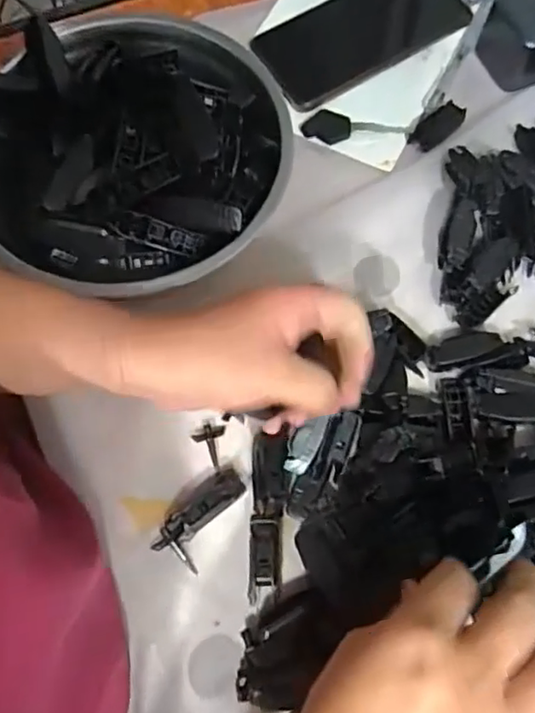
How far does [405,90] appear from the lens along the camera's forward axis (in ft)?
1.405

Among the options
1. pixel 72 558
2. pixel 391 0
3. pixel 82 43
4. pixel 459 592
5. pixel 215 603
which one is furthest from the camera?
pixel 391 0

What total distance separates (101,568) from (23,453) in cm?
10.0

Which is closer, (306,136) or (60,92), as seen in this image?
(60,92)

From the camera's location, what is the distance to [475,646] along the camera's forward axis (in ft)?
0.718

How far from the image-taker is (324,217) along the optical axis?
1.307ft

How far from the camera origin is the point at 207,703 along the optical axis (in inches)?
12.68

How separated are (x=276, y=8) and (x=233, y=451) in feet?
1.126

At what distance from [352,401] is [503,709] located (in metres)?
0.144

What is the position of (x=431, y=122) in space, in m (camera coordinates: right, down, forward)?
(0.123, -0.175, 0.419)

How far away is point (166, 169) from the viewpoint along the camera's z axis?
33.9 centimetres

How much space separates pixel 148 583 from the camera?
0.339 meters

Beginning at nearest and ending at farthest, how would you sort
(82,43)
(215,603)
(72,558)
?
(72,558), (215,603), (82,43)

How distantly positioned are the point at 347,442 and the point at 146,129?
0.223m

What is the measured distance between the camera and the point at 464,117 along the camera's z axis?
1.371 ft

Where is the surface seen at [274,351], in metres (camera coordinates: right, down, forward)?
(0.004, -0.002, 0.259)

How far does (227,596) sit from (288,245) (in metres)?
0.228

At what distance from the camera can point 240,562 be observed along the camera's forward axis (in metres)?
0.349

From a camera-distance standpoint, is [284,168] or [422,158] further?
[422,158]

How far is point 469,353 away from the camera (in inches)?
14.23

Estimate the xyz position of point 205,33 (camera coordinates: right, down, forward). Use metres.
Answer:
(-0.041, -0.219, 0.390)

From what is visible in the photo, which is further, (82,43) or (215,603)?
(82,43)
